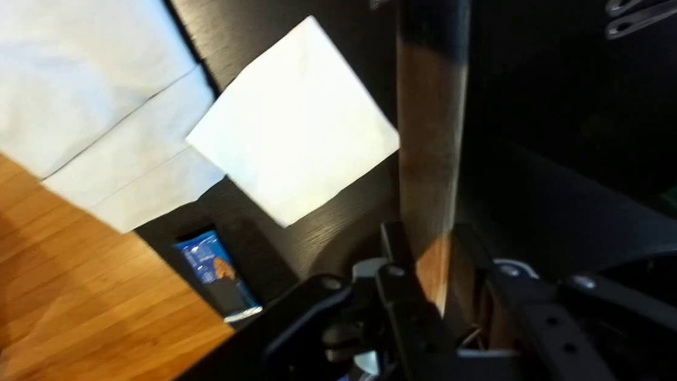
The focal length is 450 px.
Say which is more distant from the camera: pixel [76, 61] or pixel [137, 307]. Reply in plain English.
As for pixel [76, 61] and pixel [137, 307], the farther away is pixel [137, 307].
What distance separates pixel [7, 46] from the camera, in mm? Reply in plain English.
The distance from the camera to pixel [7, 46] is 377 mm.
Compute the depth of pixel [557, 10] in camera coordinates. Report lengths in mm. Reply in plain English.
The distance from the camera to pixel [557, 10] is 424 mm.
So how far away from us is pixel [434, 235] in this picture, in mm? Reply in plain English.
Looking through the camera, pixel [434, 235] is about 156 mm away.
Looking at this photo, what's the depth of pixel [18, 215], in mm? Reply in plain English.
The distance between the camera and pixel [18, 215] comes out to 1325 mm.
Camera distance of pixel [192, 62], in mm? Reply in plain English.
Pixel [192, 62] lies at roughly 404 mm from the camera.
